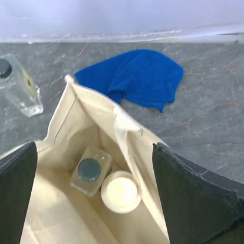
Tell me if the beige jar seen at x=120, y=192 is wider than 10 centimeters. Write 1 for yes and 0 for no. 0
